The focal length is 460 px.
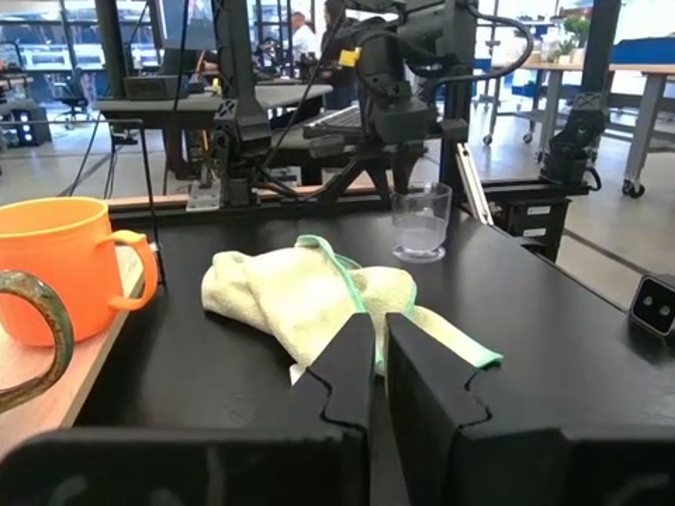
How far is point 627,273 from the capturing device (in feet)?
7.58

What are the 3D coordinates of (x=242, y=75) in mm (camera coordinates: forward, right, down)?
(656, -137, -256)

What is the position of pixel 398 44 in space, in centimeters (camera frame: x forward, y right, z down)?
(48.0, 6.4, -22.0)

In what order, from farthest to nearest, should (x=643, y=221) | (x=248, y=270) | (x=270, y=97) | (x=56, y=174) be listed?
(x=56, y=174) → (x=643, y=221) → (x=270, y=97) → (x=248, y=270)

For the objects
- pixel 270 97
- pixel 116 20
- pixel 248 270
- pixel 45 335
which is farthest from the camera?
pixel 270 97

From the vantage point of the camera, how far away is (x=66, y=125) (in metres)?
4.43

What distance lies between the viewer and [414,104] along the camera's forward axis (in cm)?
47.8

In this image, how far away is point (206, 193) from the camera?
803 mm

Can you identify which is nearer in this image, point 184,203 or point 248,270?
point 248,270

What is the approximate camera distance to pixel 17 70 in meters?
4.21

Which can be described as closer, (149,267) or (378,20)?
(149,267)

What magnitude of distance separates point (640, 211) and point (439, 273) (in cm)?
337.6

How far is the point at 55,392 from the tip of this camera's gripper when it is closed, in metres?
0.26

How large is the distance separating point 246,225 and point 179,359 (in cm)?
33.0

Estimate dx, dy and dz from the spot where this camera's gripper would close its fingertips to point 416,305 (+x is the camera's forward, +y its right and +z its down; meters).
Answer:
(0.316, 0.064, 0.029)

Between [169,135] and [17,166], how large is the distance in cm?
398.9

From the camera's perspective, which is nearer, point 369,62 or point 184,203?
point 369,62

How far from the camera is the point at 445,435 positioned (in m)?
0.06

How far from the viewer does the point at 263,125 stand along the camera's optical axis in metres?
0.69

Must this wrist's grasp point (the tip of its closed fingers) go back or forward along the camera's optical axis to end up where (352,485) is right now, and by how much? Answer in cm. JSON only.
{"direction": "back", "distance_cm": 7.0}

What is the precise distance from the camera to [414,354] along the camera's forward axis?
0.265ft

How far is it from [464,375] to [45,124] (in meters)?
5.32

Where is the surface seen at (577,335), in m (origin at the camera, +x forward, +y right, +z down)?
(0.412, 0.219, 0.075)

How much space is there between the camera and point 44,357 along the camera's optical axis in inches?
12.19

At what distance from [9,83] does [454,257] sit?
5028mm

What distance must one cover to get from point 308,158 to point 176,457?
1.02 metres

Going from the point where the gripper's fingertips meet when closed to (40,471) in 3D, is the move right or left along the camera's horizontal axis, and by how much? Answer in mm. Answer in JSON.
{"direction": "left", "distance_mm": 33}
